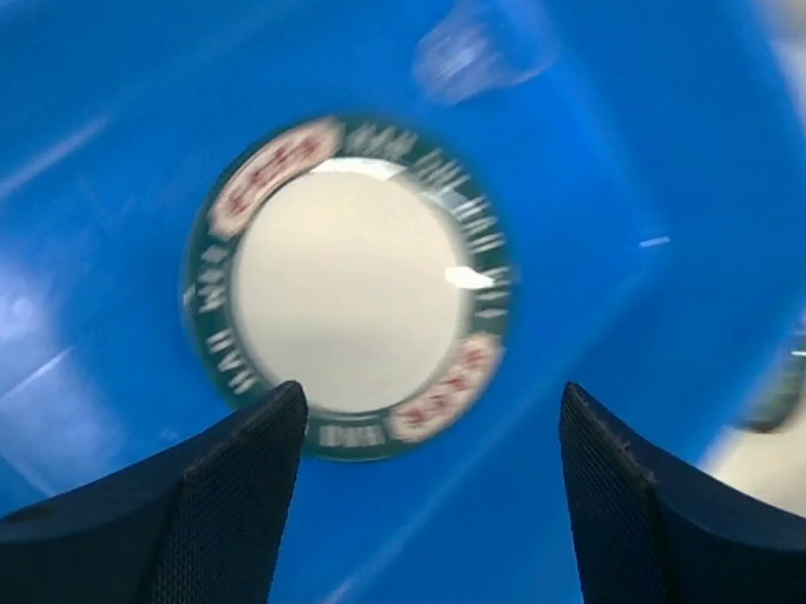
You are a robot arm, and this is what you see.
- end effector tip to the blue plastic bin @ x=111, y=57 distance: 25cm.
